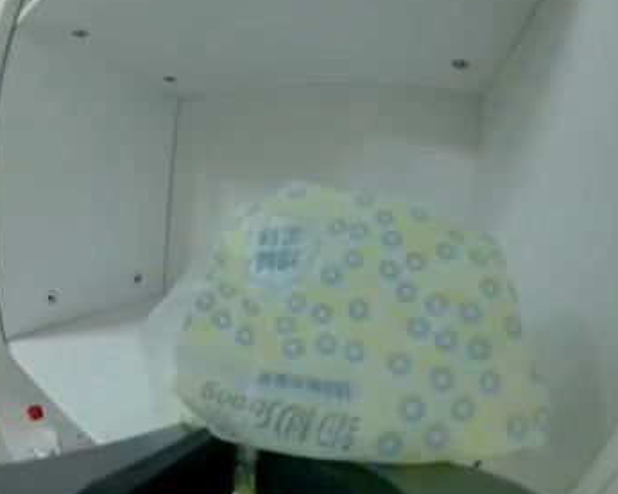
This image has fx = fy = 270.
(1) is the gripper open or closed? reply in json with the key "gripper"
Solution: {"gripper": "closed"}
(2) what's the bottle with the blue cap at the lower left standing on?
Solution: the cap on that bottle is actually red, not blue, and it seems to be on a greyish surface outside the cubby.
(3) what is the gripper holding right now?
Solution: a soft yellow and white patterned plastic pack
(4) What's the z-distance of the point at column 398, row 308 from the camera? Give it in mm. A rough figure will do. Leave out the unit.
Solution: 77
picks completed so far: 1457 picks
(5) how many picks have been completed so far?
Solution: 1457 picks
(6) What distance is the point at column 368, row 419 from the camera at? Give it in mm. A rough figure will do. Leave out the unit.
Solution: 61
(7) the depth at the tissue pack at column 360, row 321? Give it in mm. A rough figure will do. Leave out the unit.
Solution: 76
